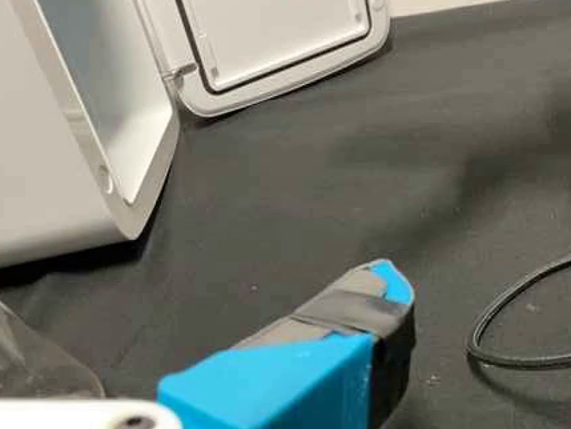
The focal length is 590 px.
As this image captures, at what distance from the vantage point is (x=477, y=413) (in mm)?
238

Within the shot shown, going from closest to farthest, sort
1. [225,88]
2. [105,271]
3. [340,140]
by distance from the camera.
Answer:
[105,271] < [340,140] < [225,88]

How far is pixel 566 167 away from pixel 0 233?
0.369m

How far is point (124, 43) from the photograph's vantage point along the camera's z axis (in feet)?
1.851

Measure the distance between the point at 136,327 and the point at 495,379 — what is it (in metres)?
0.199

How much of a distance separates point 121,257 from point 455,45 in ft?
1.458

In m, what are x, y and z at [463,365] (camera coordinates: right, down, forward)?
(0.079, 0.067, 0.261)

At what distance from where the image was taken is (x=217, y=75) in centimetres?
61.9

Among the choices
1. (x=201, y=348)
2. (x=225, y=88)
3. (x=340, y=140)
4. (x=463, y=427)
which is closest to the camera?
(x=463, y=427)

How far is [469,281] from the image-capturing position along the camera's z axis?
31.0 cm

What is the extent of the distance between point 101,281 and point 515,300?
10.20 inches

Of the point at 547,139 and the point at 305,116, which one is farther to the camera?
the point at 305,116

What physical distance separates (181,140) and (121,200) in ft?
0.693

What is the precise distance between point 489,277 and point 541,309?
1.33 inches

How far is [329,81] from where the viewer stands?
665mm

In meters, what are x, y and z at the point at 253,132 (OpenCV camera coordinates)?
(-0.031, -0.080, 0.578)

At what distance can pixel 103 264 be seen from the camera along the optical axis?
1.367ft

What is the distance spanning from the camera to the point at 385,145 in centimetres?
48.0

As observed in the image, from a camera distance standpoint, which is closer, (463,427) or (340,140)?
(463,427)

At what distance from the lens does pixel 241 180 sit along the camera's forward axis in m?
0.486

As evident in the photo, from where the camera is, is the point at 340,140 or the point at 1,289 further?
the point at 340,140

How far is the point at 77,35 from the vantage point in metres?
0.553

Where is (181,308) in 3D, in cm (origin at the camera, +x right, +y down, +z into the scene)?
(-6.1, 5.5, 35.0)
